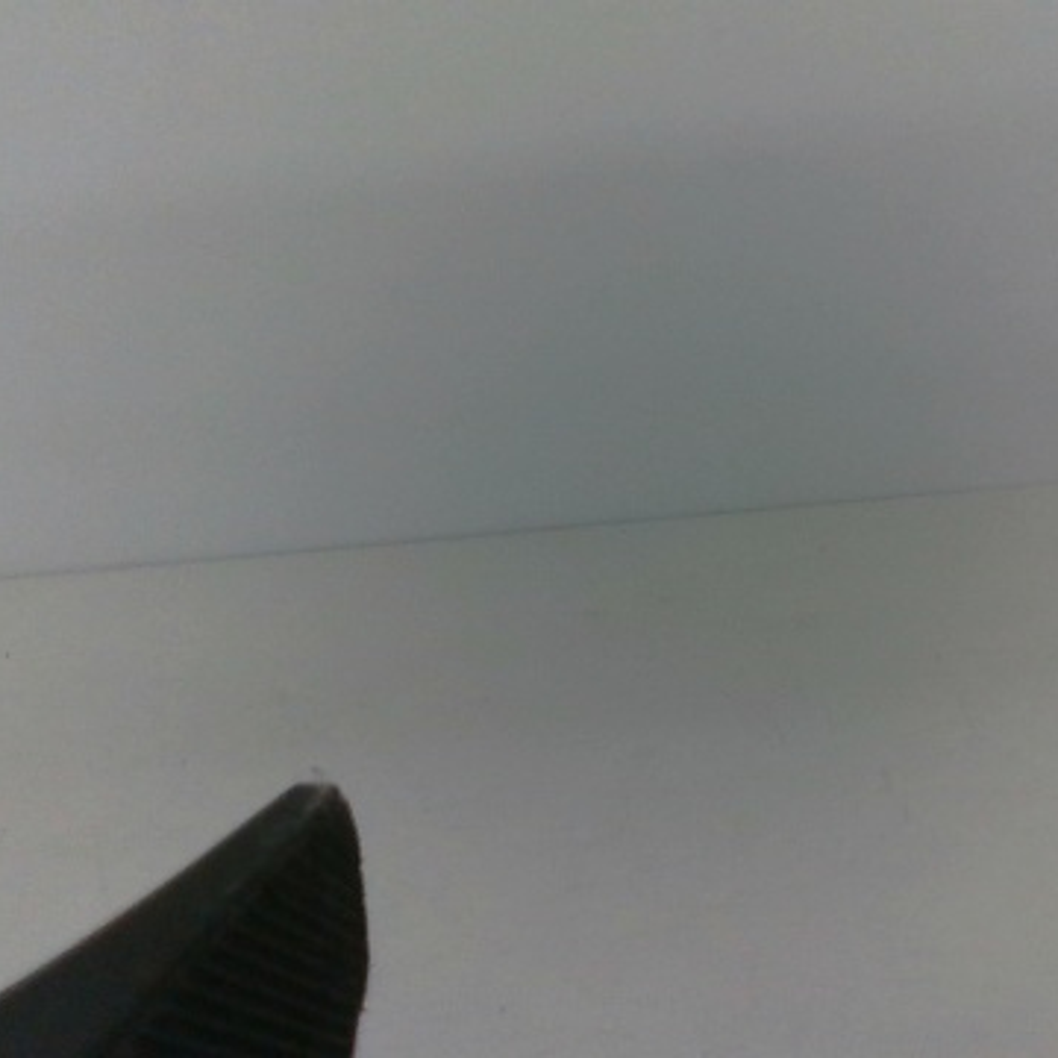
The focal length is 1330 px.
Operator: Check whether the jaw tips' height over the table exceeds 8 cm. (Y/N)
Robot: Y
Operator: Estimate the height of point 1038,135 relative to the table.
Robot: 17 cm
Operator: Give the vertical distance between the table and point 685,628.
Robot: 0 cm
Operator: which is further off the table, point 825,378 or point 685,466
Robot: point 825,378
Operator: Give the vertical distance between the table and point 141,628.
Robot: 0 cm
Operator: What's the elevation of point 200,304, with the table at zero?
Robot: 12 cm
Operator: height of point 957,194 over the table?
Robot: 14 cm
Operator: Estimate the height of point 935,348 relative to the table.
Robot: 7 cm
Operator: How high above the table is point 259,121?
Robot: 20 cm
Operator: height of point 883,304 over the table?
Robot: 10 cm
